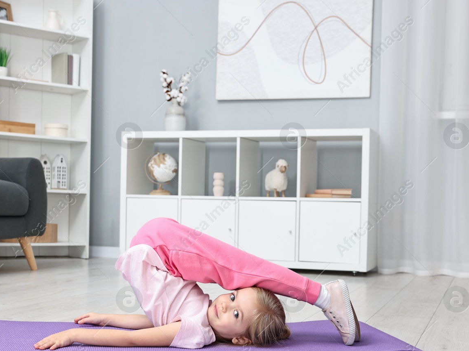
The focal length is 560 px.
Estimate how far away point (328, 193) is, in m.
2.957
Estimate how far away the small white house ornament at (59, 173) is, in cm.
358.8
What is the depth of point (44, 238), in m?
3.568
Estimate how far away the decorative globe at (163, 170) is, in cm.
334.8
